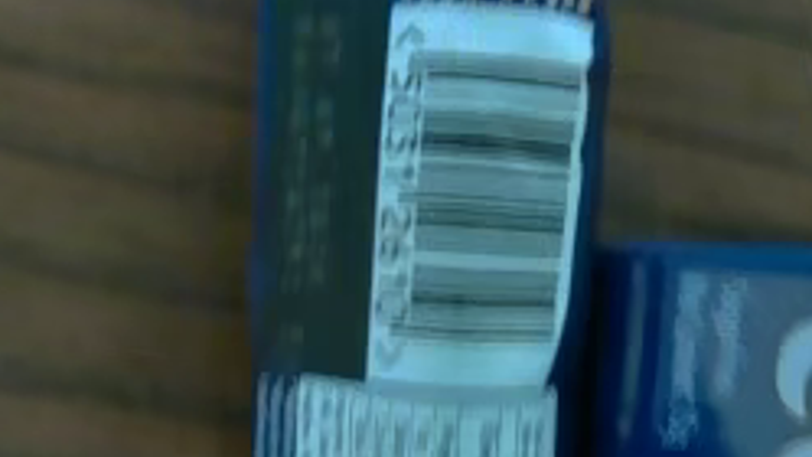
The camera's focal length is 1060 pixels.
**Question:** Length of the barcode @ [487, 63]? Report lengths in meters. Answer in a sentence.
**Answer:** I'd say 0.03 m.

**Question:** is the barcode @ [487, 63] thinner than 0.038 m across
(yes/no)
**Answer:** Yes.

